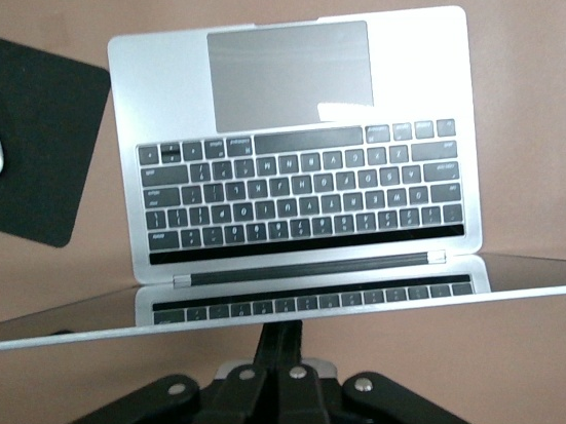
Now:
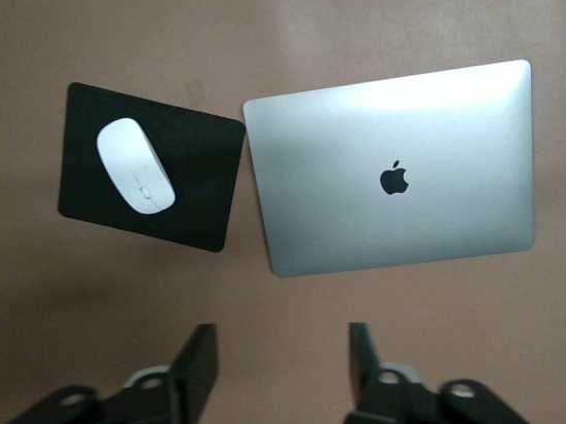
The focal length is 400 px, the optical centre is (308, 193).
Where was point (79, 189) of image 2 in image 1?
out of view
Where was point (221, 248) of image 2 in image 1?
[67, 242]
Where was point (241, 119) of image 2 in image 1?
[106, 65]
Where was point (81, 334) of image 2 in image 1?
out of view
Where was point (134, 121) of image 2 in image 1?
out of view
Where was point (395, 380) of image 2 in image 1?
on the gripper
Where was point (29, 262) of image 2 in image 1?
out of view
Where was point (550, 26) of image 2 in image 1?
out of view
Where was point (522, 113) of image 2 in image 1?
[462, 69]
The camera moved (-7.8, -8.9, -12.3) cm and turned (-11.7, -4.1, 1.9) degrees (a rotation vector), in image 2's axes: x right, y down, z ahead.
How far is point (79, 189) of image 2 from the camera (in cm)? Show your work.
In image 1: out of view, so can't triangulate
Depth ≈ 47.1 cm
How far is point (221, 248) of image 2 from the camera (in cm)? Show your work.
In image 1: (67, 242)
Lens distortion: small
Corrected for the turn = (67, 242) rotated by (11.7, 4.1, -1.9) degrees = (106, 167)
Disparity in x = 106 − 221 = -115 px
Pixels from centre = 106 − 308 = -202 px
Depth = (focal length × move right − pixels from centre × move ahead) ÷ disparity = (400 × (-7.8) − (-202) × (-12.3)) ÷ (-115) = (-3120 − 2484.6) ÷ (-115) = -5604.6 ÷ (-115) = 48.7 cm
